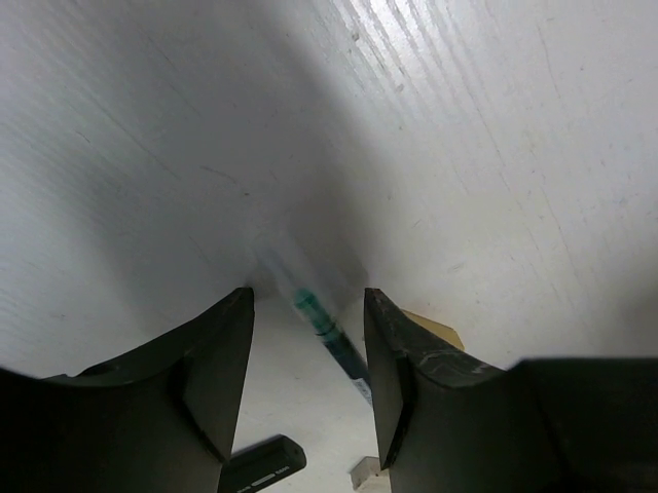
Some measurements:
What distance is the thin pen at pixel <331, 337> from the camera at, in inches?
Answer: 6.4 inches
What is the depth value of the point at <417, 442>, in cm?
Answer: 6.3 centimeters
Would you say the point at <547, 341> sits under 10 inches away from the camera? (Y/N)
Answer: Y
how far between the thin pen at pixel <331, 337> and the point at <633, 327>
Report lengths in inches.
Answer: 5.8 inches
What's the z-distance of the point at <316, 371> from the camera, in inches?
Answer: 7.2 inches
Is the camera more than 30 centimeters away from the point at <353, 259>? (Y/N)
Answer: N
